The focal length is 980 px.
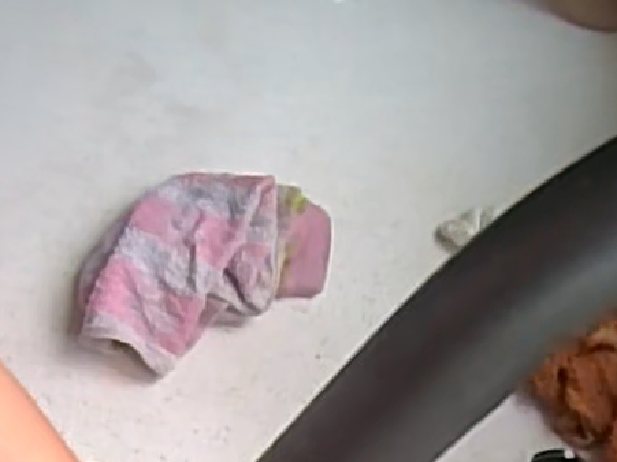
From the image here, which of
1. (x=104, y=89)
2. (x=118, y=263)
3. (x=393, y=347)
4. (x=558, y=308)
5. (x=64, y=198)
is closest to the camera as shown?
(x=558, y=308)

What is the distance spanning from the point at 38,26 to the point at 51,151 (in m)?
0.153

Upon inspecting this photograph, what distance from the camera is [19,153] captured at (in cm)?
66.1

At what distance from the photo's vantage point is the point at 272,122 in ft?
2.304

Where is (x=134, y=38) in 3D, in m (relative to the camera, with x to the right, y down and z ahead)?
(-0.135, -0.150, 0.759)

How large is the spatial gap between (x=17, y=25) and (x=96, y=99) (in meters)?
0.124

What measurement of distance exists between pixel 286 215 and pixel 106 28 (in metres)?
0.265

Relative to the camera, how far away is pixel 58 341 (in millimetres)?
566

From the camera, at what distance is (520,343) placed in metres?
0.149

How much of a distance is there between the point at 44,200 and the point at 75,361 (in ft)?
0.422

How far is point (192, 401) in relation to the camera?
55.2cm

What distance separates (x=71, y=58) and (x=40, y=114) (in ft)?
0.224

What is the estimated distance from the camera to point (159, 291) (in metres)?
0.566

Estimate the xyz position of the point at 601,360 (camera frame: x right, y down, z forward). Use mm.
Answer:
(161, 72, 561)

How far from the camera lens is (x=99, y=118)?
0.690 m

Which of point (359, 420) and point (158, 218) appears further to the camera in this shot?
point (158, 218)

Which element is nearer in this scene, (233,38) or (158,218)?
(158,218)

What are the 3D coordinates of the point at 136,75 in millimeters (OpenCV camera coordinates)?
(-127, -115, 720)

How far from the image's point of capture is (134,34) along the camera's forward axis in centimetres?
76.7

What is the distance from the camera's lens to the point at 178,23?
77.0 centimetres

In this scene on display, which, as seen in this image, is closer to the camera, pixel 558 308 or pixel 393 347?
pixel 558 308

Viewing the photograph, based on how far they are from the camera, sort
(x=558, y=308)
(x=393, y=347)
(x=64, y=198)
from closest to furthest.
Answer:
(x=558, y=308) → (x=393, y=347) → (x=64, y=198)

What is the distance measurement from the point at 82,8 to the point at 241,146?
229 mm
